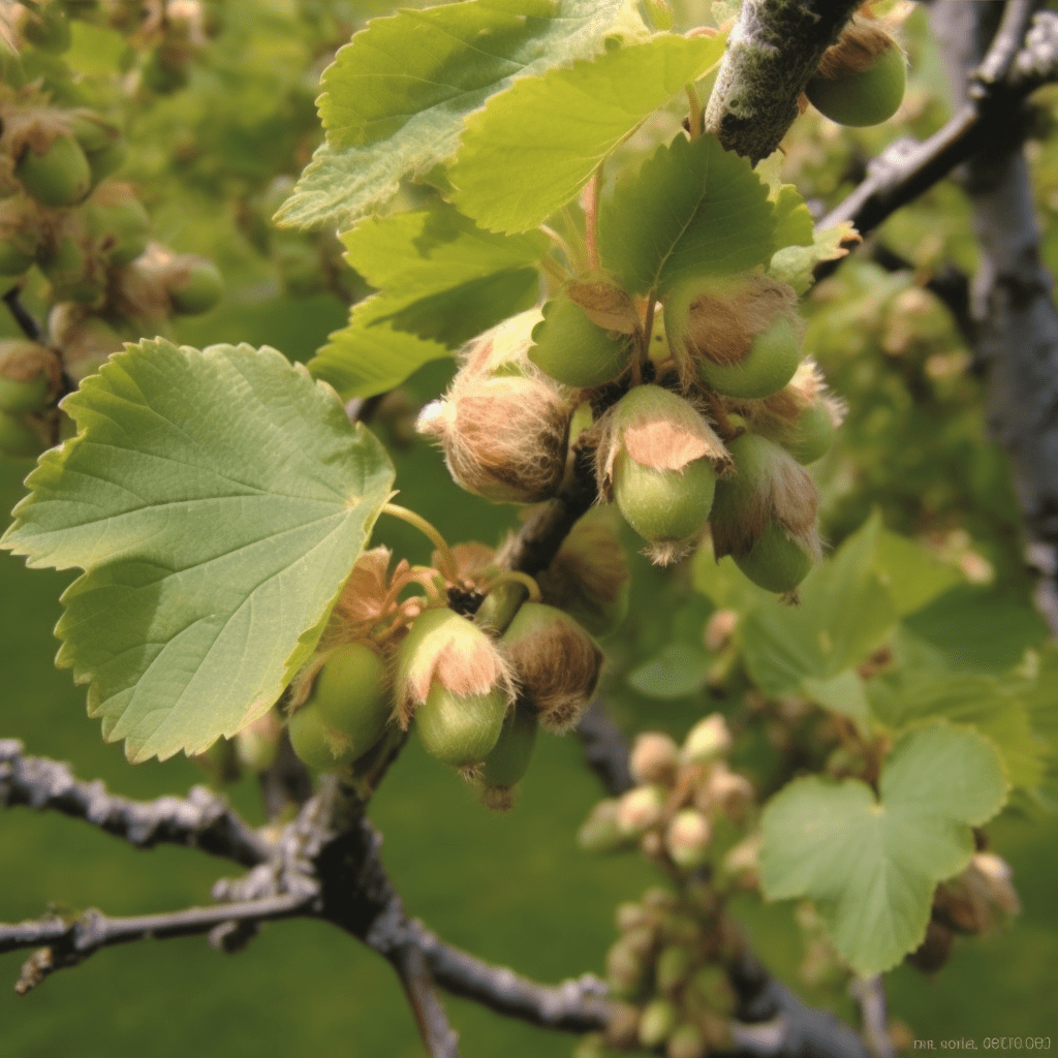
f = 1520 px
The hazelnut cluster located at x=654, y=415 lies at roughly 20 cm from the camera.
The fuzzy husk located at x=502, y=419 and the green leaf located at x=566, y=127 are 4 cm apart.
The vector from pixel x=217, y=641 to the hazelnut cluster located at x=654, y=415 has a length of 7 cm.
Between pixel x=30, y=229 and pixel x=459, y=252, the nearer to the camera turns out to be pixel x=459, y=252.
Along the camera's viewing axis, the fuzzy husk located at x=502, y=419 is 21 cm out.
